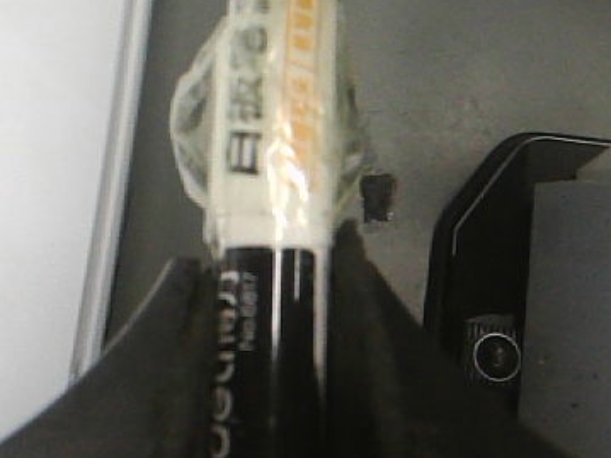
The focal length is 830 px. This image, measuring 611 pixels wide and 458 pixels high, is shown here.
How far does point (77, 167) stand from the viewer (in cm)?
43.4

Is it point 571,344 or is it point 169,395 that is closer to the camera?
point 169,395

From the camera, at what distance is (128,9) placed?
45.7cm

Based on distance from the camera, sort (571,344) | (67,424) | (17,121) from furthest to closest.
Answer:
1. (571,344)
2. (17,121)
3. (67,424)

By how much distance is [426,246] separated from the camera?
1.105 m

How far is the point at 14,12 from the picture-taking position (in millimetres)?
395

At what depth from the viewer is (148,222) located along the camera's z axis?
3.716 ft

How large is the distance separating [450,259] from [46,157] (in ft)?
2.166

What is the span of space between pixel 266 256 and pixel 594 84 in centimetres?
109.9

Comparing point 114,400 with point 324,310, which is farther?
point 324,310

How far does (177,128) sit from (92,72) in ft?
1.090

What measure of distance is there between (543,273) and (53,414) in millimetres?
824

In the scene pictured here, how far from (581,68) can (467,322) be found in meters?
0.405

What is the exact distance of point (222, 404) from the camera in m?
0.109

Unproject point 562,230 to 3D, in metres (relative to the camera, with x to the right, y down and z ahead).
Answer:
(0.250, 0.000, 0.833)

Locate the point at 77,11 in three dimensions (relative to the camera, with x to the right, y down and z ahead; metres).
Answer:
(-0.120, -0.114, 0.427)

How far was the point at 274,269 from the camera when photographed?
110 millimetres

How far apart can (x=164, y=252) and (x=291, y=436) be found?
1.036 m

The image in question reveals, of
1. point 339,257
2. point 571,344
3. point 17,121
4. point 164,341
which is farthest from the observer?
point 571,344

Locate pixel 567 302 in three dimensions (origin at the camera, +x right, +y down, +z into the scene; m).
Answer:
(0.243, 0.066, 0.802)

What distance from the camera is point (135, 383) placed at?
8.7 cm

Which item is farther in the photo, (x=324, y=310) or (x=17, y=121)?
(x=17, y=121)

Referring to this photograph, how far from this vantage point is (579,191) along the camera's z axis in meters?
0.807
